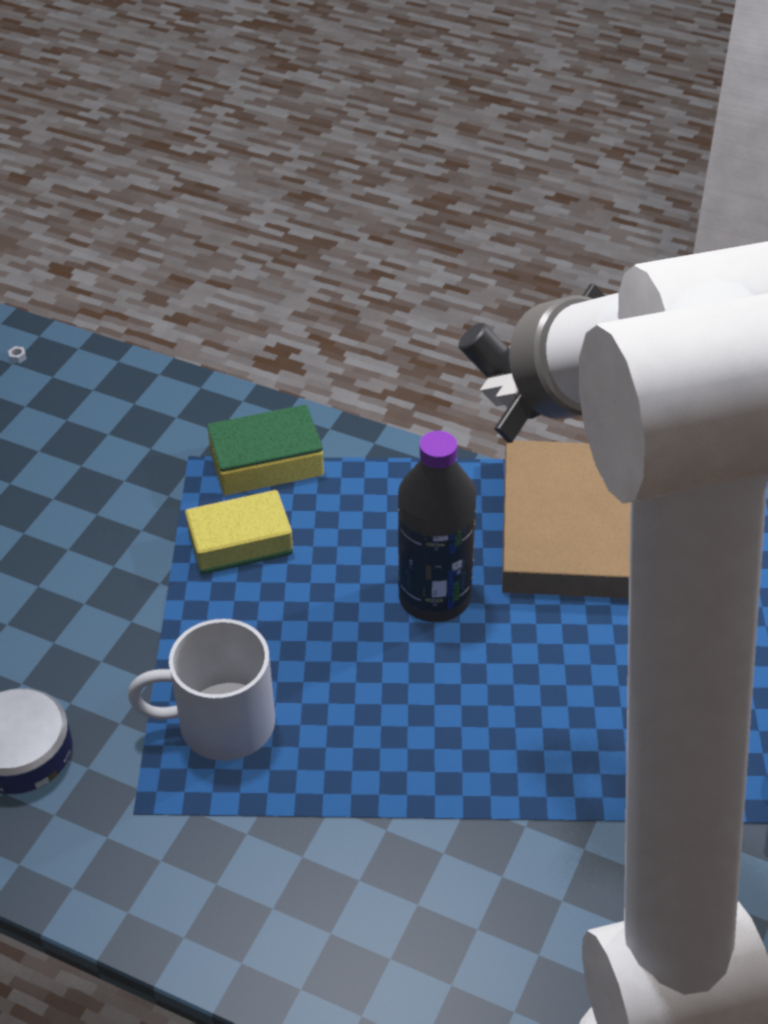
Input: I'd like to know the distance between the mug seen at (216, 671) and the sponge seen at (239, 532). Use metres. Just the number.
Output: 0.15
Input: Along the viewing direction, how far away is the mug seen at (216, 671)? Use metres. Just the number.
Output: 1.29
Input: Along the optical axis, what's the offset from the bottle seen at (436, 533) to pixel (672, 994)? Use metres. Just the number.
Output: -0.35
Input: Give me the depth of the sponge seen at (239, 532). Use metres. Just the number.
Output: 1.38
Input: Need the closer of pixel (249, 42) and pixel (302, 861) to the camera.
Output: pixel (302, 861)
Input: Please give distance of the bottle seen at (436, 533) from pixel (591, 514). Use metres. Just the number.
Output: 0.19
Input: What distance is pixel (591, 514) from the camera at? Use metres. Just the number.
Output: 1.40
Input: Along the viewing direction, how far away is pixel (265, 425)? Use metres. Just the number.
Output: 1.47
